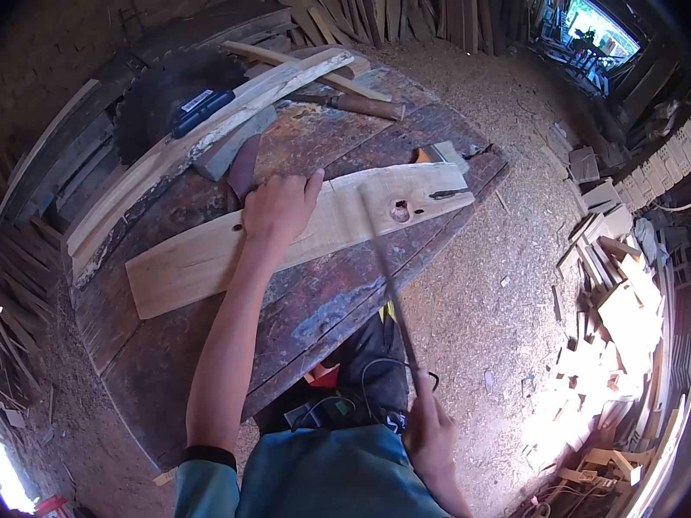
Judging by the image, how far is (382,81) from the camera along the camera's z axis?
45.5 cm

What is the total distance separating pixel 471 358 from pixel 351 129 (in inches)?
40.57

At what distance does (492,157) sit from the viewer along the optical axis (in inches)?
16.14

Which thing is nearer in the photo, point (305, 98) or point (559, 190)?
point (305, 98)

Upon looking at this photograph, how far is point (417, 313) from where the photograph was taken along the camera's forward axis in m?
1.042

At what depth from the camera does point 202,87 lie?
332mm

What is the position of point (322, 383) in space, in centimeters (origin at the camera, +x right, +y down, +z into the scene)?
(-4.8, 26.7, 52.8)

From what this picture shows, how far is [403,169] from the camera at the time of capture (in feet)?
1.132

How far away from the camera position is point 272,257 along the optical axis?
0.263 m

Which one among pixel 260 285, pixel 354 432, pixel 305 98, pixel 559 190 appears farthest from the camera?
pixel 559 190

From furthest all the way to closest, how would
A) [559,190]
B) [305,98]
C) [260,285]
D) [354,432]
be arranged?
[559,190] → [305,98] → [354,432] → [260,285]

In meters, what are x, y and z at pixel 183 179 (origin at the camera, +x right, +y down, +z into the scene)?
(-0.256, -0.128, 0.350)

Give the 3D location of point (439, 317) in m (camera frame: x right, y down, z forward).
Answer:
(0.393, 0.244, 1.044)

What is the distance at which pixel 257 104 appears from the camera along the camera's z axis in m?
0.337

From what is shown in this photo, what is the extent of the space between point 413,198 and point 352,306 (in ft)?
0.526

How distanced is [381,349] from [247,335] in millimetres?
309

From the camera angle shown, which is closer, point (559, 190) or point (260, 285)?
point (260, 285)

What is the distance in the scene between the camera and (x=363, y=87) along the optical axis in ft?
1.434

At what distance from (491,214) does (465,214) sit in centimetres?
101.8

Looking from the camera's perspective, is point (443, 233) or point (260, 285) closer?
point (260, 285)

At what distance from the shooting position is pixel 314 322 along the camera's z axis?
1.010ft

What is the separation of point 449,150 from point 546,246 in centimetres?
129.5

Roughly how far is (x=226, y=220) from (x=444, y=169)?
1.004 ft
